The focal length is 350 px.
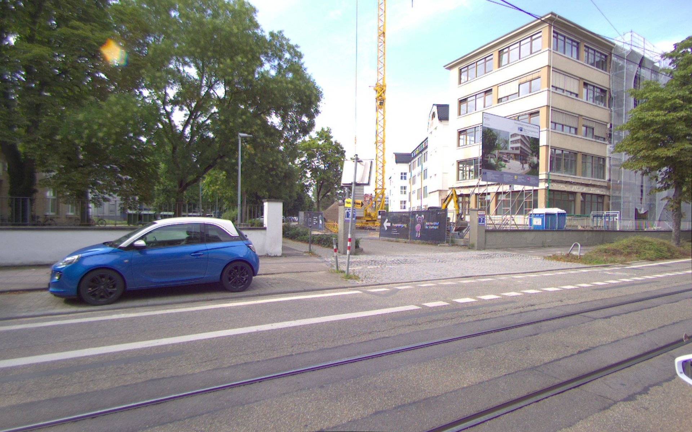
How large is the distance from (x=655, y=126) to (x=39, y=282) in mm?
25342

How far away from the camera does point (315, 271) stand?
935cm

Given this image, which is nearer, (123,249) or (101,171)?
(123,249)

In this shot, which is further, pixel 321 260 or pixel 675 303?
pixel 321 260

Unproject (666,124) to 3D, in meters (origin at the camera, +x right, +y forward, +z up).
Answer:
(16.05, 17.91, 4.60)

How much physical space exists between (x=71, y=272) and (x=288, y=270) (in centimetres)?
470

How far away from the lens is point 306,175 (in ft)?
139

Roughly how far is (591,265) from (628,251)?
5.84 meters

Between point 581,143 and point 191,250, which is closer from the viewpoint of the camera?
point 191,250

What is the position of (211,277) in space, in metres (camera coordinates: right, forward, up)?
(-2.73, 7.07, -1.13)

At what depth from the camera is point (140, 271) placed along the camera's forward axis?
6408 millimetres

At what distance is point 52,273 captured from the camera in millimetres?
5914

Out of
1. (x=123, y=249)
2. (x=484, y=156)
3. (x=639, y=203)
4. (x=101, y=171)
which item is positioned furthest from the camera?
(x=639, y=203)

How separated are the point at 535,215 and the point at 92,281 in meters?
23.4

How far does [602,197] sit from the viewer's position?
4143cm

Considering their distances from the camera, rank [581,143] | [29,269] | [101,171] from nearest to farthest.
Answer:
1. [29,269]
2. [101,171]
3. [581,143]

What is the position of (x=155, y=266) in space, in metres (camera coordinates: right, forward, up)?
(-3.55, 6.52, -0.85)

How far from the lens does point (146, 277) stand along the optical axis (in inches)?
257

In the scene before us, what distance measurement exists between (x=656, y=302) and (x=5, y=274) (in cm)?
1336

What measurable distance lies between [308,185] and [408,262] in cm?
3537

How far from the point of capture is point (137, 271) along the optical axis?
6.36 m

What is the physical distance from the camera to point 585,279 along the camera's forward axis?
30.1ft

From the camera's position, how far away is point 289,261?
10.9 metres
